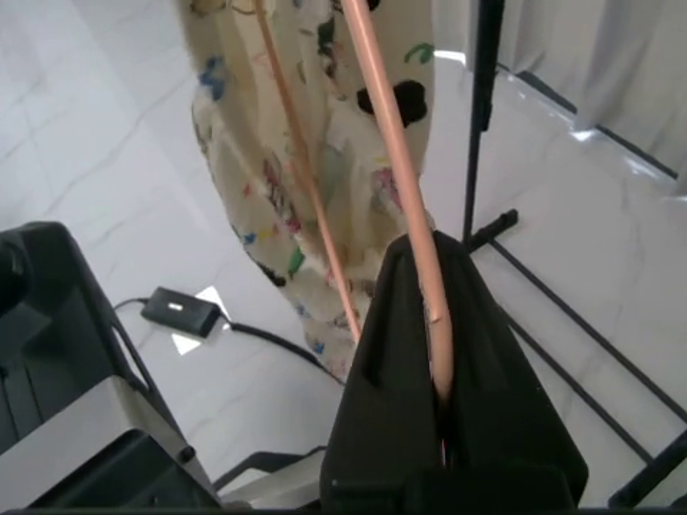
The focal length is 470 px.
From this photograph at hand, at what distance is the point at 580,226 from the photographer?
134.1cm

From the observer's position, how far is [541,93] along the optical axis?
168.1cm

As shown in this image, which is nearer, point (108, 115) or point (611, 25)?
point (611, 25)

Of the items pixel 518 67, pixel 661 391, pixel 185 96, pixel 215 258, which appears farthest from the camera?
pixel 185 96

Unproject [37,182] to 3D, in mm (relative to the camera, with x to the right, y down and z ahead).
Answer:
(-1137, -280, 1808)

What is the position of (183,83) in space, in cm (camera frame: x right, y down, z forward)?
(-68.1, -74.6, 203.7)

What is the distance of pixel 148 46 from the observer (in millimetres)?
2263

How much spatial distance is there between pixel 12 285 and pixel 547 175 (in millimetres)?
1458

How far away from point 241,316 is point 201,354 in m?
0.146

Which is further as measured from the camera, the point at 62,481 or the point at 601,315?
the point at 601,315

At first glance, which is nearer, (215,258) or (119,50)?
(215,258)

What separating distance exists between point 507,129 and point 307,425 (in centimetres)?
121.1

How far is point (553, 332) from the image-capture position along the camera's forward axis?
117.2cm

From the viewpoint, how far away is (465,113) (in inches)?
67.02

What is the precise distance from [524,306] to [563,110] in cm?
83.3

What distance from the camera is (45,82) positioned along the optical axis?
219.9 centimetres

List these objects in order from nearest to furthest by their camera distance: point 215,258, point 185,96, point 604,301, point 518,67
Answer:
point 604,301 < point 215,258 < point 518,67 < point 185,96

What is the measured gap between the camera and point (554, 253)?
130.6 cm

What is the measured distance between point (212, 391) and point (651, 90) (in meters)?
1.556

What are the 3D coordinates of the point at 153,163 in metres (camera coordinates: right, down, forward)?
(-0.707, -0.351, 1.789)

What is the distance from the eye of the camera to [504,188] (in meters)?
1.481

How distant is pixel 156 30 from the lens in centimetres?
233.8

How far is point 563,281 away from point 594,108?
25.76 inches
